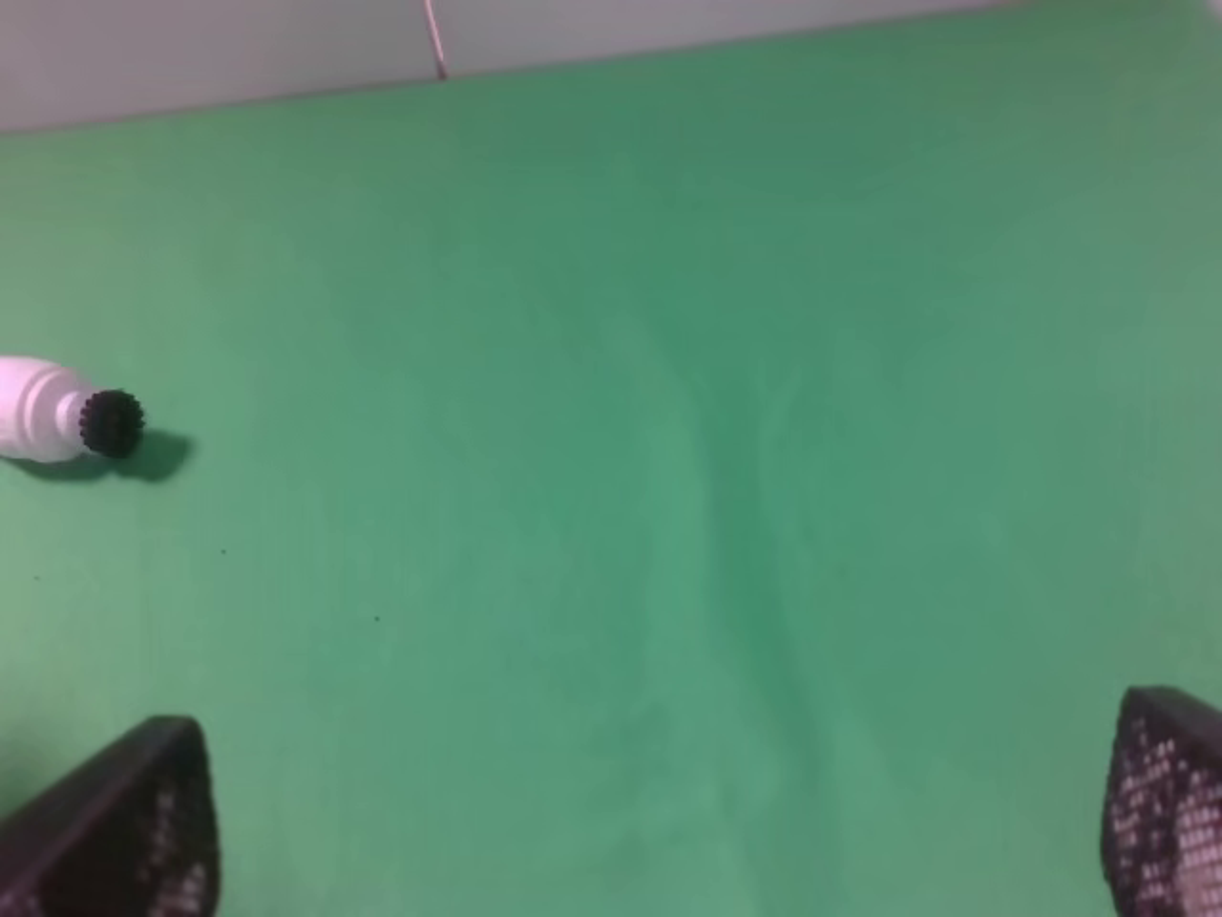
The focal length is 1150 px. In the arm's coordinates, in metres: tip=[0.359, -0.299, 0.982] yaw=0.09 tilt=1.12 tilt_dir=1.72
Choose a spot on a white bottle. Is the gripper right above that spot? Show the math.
White bottle: pixel (48, 411)
Spot straight below the gripper: below the image
Gap right in the image ≈ -0.244 m
Gap up in the image ≈ 0.261 m
Image right, in the arm's axes = (cos(yaw), sin(yaw)) = (cos(0.09), sin(0.09)) = (0.996, 0.090)
Image up, in the arm's axes = (-sin(yaw), cos(yaw)) = (-0.090, 0.996)
Move = gap right × image right + gap up × image up = -0.244 × (0.996, 0.090) + 0.261 × (-0.090, 0.996) = (-0.267, 0.238) m
Goal = tip + move = (0.359, -0.299) + (-0.267, 0.238) = (0.092, -0.061) m
Length of the move = √((-0.267)² + 0.238²) = 0.358 m
Lined up (within 0.02 m)? 0.358 ≥ 0.02, so no
